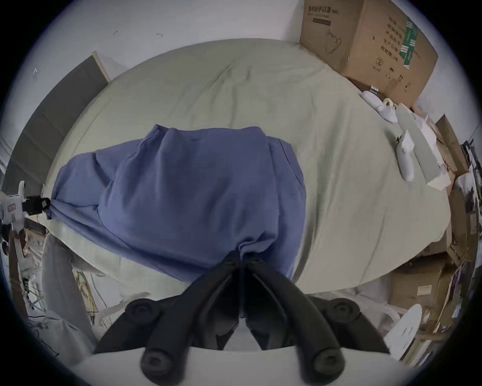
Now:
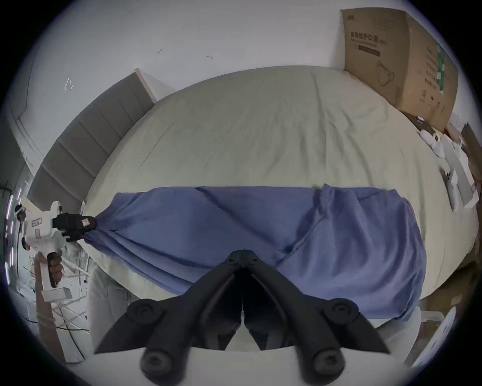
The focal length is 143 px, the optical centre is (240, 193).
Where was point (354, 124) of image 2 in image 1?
[255, 79]
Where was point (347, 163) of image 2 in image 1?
[215, 111]
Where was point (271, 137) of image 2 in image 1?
[161, 101]
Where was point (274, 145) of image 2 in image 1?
[158, 107]
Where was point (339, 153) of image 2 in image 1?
[212, 104]
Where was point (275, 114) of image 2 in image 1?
[178, 81]
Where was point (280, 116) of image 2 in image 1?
[181, 82]
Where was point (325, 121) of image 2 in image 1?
[221, 80]
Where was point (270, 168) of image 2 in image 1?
[145, 126]
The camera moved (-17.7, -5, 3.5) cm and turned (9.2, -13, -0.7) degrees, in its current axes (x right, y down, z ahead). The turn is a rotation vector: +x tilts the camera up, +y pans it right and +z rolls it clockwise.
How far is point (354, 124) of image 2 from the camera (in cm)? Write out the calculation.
Match in image 1: (255, 79)
Lens distortion: too large to triangulate
Depth ~ 24.7 cm
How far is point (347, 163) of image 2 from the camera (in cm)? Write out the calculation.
Match in image 1: (215, 111)
Lens distortion: too large to triangulate
Depth ~ 20.1 cm
